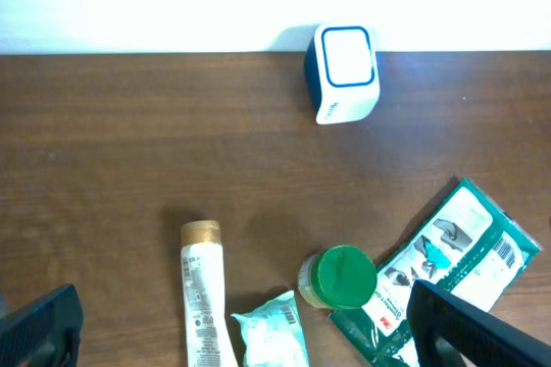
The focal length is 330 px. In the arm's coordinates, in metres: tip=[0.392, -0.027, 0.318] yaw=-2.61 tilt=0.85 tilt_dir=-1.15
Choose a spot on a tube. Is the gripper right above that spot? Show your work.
Tube: pixel (206, 320)
Where the gripper would land: (215, 313)
Offset right in the image ≈ -0.009 m
Offset up in the image ≈ -0.007 m
Image right, in the arm's axes = (cos(yaw), sin(yaw)) = (cos(-2.61), sin(-2.61)) = (-0.862, -0.507)
Image up, in the arm's axes = (-sin(yaw), cos(yaw)) = (0.507, -0.862)
Move = offset right · image right + offset up · image up = -0.009 · (-0.862, -0.507) + (-0.007) · (0.507, -0.862) = (0.004, 0.011) m
New position = tip + move = (0.392, -0.027) + (0.004, 0.011) = (0.396, -0.016) m
Length of the move = √(0.004² + 0.011²) = 0.012 m
Lined up (within 0.02 m)? 0.012 < 0.02, so yes
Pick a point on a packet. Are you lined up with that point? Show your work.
Packet: pixel (271, 330)
Where the gripper would land: (215, 313)
Offset right in the image ≈ 0.063 m
Offset up in the image ≈ -0.019 m
Image right, in the arm's axes = (cos(yaw), sin(yaw)) = (cos(-2.61), sin(-2.61)) = (-0.862, -0.507)
Image up, in the arm's axes = (-sin(yaw), cos(yaw)) = (0.507, -0.862)
Move = offset right · image right + offset up · image up = 0.063 · (-0.862, -0.507) + (-0.019) · (0.507, -0.862) = (-0.064, -0.016) m
New position = tip + move = (0.392, -0.027) + (-0.064, -0.016) = (0.328, -0.043) m
Length of the move = √((-0.064)² + (-0.016)²) = 0.066 m
Lined up (within 0.02 m)? 0.066 ≥ 0.02, so no
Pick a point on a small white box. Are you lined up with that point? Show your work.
Small white box: pixel (342, 76)
Where the gripper would land: (215, 313)
Offset right in the image ≈ 0.163 m
Offset up in the image ≈ 0.308 m
Image right, in the arm's axes = (cos(yaw), sin(yaw)) = (cos(-2.61), sin(-2.61)) = (-0.862, -0.507)
Image up, in the arm's axes = (-sin(yaw), cos(yaw)) = (0.507, -0.862)
Move = offset right · image right + offset up · image up = 0.163 · (-0.862, -0.507) + 0.308 · (0.507, -0.862) = (0.016, -0.348) m
New position = tip + move = (0.392, -0.027) + (0.016, -0.348) = (0.408, -0.375) m
Length of the move = √(0.016² + (-0.348)²) = 0.348 m
Lined up (within 0.02 m)? 0.348 ≥ 0.02, so no
